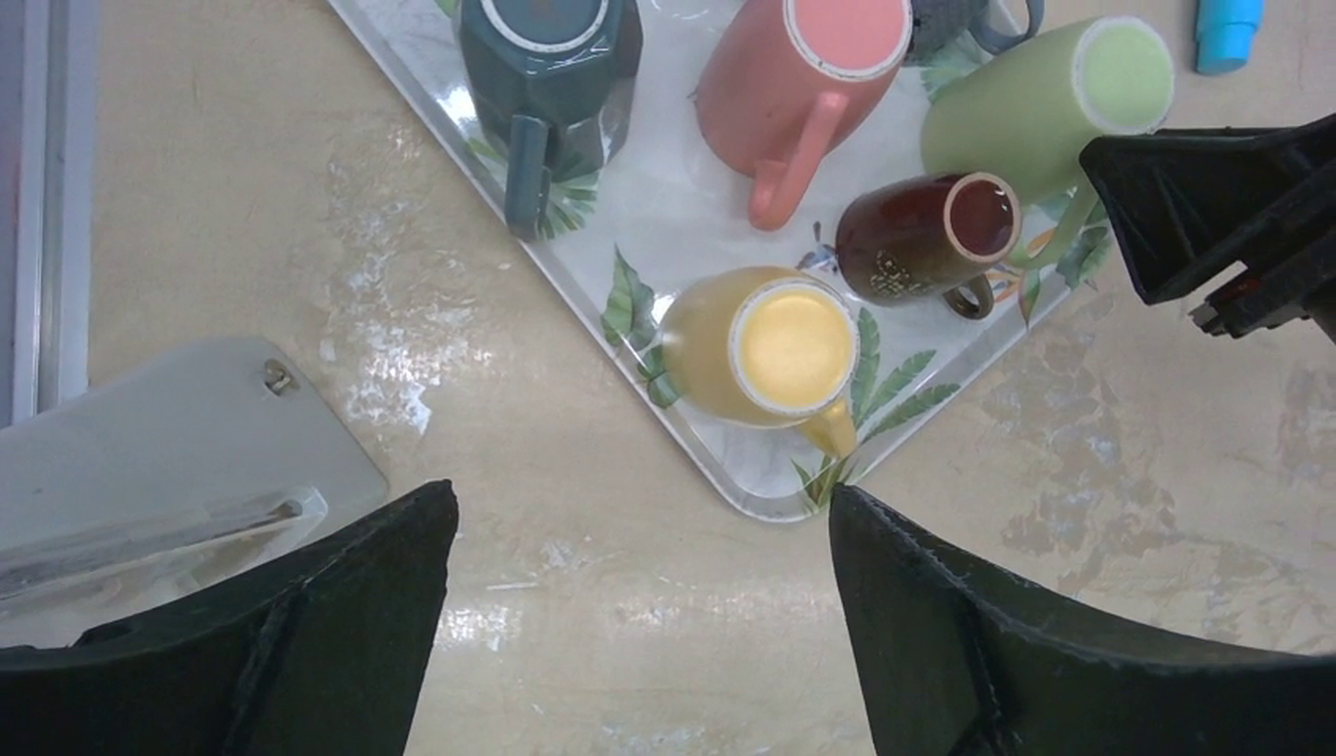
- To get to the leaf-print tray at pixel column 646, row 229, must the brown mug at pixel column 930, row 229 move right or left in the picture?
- left
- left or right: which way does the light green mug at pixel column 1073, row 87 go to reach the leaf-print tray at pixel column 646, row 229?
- left
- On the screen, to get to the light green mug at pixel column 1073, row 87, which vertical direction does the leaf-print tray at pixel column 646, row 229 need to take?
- up
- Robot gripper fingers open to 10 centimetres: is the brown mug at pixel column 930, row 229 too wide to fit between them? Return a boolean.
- false
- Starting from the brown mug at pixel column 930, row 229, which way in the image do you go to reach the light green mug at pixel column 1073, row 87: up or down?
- up
